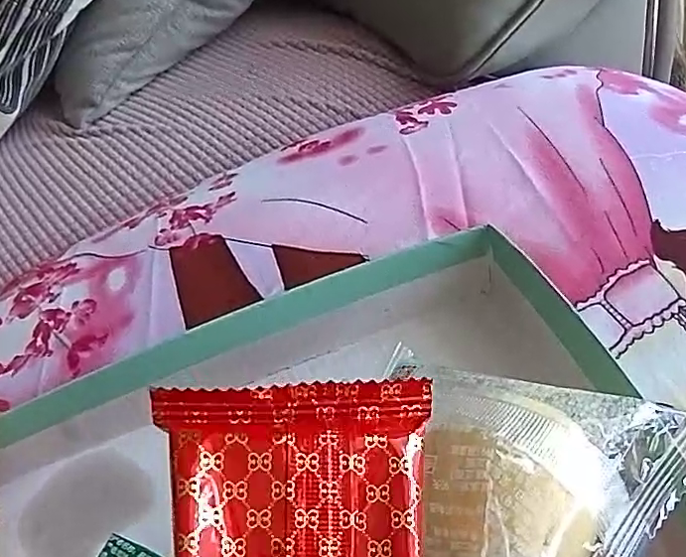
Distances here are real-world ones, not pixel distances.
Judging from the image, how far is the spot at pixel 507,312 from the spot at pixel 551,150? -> About 12.4 centimeters.
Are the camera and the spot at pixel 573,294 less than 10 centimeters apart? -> No.
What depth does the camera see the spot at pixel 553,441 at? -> Close to 12.6 centimeters.
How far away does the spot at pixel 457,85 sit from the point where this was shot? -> 39.4 centimeters or so.
